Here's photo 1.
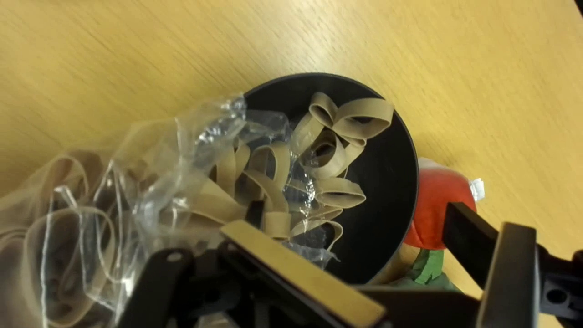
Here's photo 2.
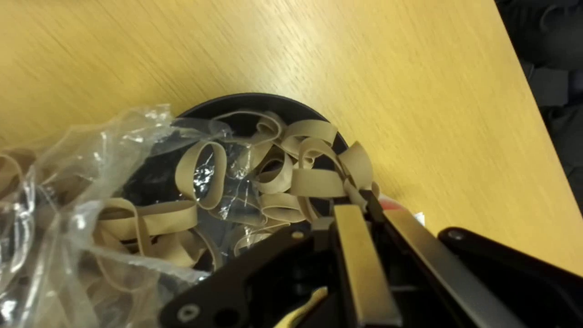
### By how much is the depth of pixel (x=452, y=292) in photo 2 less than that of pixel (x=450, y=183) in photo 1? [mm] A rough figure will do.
189 millimetres.

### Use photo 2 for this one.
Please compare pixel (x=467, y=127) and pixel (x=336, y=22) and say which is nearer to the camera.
Pixel (x=336, y=22).

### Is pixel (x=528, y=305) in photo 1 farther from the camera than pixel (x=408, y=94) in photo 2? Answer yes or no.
No.

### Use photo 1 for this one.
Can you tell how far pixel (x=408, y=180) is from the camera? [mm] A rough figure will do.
245 millimetres.

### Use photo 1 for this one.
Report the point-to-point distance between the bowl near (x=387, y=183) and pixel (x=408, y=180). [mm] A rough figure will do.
24 millimetres.

